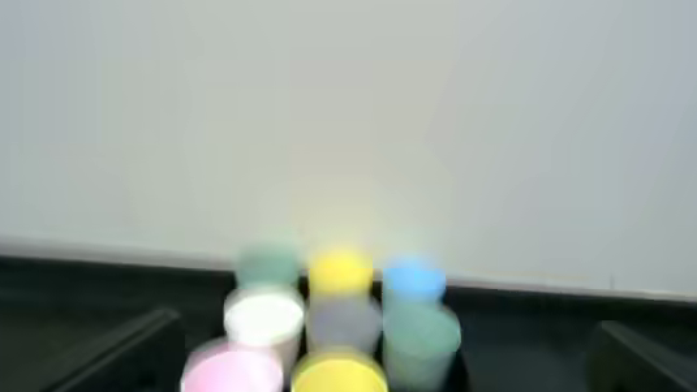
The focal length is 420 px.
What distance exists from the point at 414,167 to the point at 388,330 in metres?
0.191

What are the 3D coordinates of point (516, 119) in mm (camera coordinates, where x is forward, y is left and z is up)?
(483, -195, 88)

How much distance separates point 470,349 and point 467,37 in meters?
0.360

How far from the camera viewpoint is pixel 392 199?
1.687 ft

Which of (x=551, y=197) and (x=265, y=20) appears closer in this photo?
(x=265, y=20)

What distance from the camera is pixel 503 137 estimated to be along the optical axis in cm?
49.0

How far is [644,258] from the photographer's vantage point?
0.549 metres

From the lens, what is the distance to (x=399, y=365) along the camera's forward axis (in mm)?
381

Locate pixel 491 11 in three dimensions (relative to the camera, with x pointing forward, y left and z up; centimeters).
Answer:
(43.9, -14.9, 19.2)

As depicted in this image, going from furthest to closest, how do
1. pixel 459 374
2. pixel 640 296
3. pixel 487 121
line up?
pixel 640 296 → pixel 487 121 → pixel 459 374

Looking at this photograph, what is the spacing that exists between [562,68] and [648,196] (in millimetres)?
210

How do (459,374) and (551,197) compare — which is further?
(551,197)

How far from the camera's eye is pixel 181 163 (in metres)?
0.497

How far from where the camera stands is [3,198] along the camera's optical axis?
51.2cm

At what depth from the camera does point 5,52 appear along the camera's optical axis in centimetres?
45.1

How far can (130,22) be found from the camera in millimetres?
441

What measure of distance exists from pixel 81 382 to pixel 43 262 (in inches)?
22.73

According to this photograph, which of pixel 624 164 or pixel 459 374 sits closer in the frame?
pixel 459 374

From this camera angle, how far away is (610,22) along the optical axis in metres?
0.447

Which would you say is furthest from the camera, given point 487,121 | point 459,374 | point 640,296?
point 640,296

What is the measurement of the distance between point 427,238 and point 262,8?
0.322m

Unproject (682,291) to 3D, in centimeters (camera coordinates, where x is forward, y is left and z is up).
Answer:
(56.7, -46.9, -13.4)

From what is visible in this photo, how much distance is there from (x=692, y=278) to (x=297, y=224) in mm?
547
